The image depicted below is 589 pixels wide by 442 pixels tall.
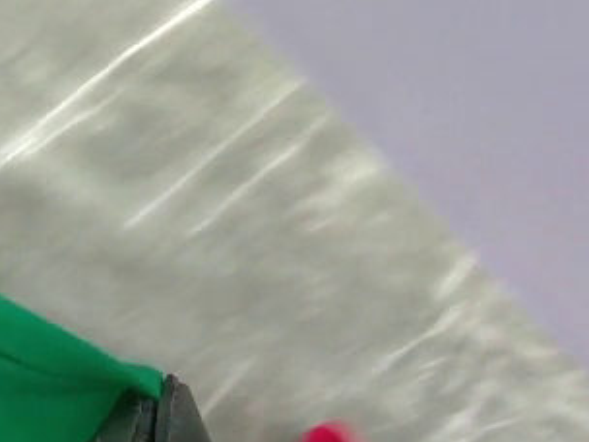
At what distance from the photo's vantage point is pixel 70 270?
0.237 m

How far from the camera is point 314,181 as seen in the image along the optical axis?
0.977 ft

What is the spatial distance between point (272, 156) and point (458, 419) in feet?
0.493

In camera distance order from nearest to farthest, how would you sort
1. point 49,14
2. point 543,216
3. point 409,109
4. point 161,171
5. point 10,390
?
point 10,390, point 49,14, point 161,171, point 409,109, point 543,216

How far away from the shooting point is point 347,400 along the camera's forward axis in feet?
1.003

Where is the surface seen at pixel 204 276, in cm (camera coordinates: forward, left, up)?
(26.7, 3.2, -1.9)

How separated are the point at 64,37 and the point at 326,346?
0.149m

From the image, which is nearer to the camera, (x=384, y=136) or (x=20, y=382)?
(x=20, y=382)

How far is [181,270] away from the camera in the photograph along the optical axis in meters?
0.262

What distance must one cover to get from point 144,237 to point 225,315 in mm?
42

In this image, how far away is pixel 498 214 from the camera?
1.054ft

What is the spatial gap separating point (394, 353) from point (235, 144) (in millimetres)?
112

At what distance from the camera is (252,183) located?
0.921 ft

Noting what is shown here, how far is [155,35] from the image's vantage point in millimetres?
259

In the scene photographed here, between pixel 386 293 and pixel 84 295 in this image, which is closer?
pixel 84 295

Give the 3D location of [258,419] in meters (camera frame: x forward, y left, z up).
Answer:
(0.279, 0.013, -0.074)

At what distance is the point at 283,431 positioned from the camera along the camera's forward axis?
11.27 inches

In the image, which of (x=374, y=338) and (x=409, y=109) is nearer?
(x=409, y=109)

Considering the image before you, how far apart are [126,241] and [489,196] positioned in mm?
147

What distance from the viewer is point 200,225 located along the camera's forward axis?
0.267 m

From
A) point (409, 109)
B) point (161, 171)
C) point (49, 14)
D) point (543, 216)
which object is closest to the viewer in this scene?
point (49, 14)

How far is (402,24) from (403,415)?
0.159 m

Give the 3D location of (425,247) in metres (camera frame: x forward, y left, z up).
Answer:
(0.333, -0.054, -0.012)
